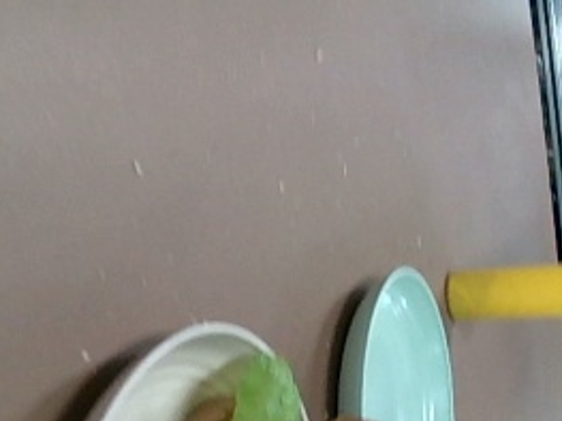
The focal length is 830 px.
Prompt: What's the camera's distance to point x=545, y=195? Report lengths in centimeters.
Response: Around 141.5 cm.

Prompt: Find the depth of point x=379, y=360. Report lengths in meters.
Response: Its depth is about 0.577 m.

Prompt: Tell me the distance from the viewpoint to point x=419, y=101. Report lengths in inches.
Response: Maybe 29.4 in.

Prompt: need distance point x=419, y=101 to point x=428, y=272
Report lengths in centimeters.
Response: Close to 15.5 cm.

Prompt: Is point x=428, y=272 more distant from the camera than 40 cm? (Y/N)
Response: Y

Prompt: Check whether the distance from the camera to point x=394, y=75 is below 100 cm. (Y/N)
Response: Y

